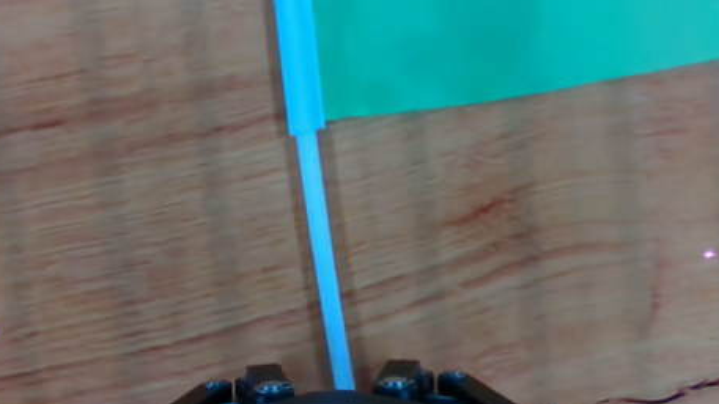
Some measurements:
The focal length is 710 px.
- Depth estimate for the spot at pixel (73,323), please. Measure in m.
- 0.276 metres, roughly.
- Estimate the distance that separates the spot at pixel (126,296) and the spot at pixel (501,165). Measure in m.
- Just about 0.155 metres.
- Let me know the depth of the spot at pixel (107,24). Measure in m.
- Depth: 0.268 metres.
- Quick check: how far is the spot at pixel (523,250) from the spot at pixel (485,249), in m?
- Around 0.015 metres.
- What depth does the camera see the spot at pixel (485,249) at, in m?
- Roughly 0.282 metres from the viewpoint.
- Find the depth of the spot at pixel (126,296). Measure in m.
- 0.276 metres from the camera.
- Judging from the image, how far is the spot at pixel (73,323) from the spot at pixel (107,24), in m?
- They're about 0.116 metres apart.
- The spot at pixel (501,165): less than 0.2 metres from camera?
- No.
